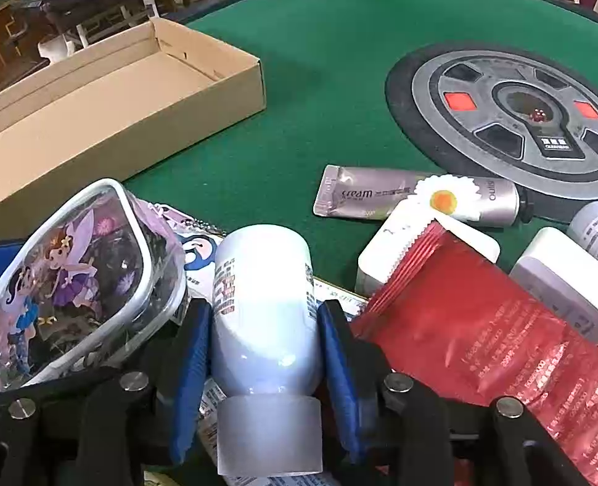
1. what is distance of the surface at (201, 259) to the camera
15.3 cm.
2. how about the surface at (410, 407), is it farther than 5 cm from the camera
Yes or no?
Yes.
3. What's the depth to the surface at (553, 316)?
9.9 cm.
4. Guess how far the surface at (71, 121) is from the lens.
27.7 cm.
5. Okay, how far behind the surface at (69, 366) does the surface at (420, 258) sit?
2.8 cm.
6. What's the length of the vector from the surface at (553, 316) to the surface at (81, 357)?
15.1 cm.
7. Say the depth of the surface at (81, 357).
10.5 cm.
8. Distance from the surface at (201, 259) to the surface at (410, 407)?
10.6 cm.
